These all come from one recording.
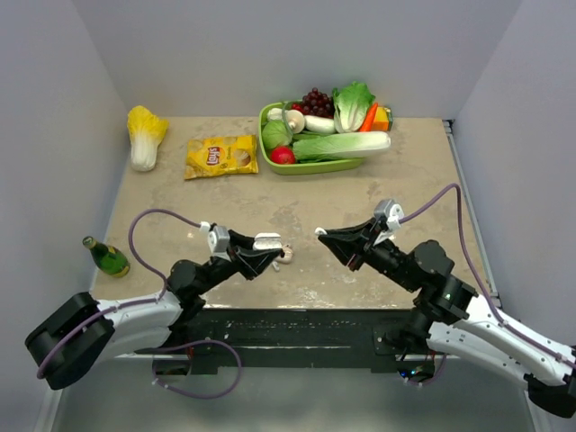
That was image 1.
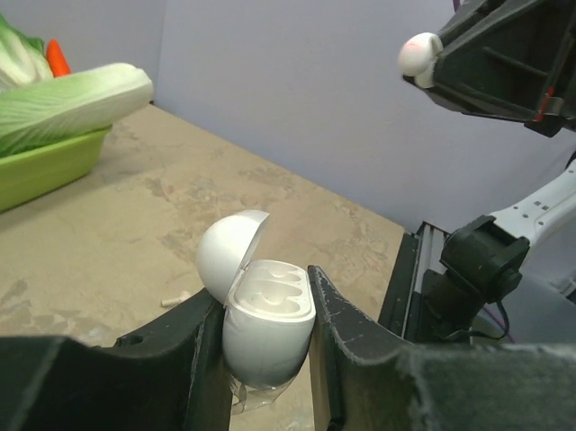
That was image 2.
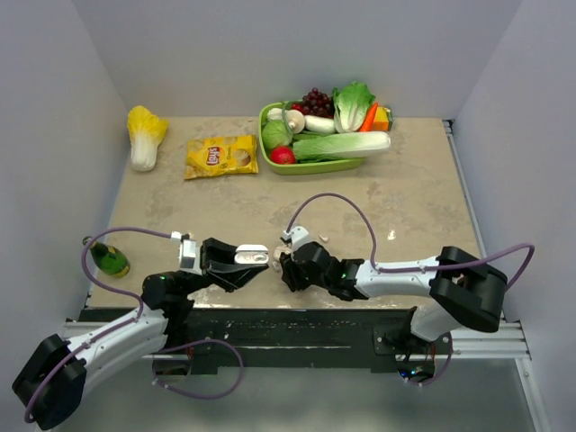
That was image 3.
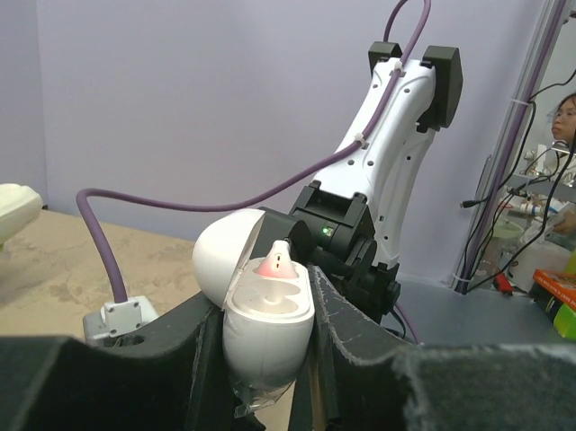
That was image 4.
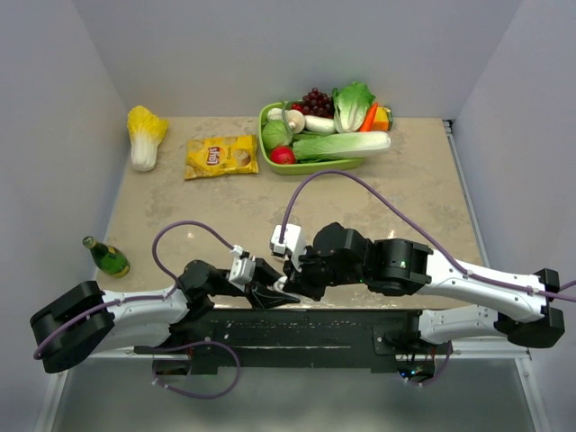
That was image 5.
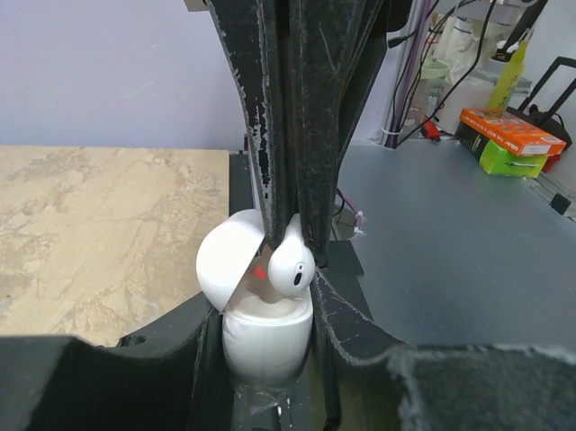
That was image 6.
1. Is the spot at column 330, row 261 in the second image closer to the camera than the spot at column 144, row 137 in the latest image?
yes
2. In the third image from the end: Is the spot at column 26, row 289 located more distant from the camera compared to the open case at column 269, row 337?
yes
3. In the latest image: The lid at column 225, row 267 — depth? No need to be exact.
9 cm
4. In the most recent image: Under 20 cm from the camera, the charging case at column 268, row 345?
yes
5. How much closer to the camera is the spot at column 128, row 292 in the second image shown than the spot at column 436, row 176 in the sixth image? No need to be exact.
29 cm
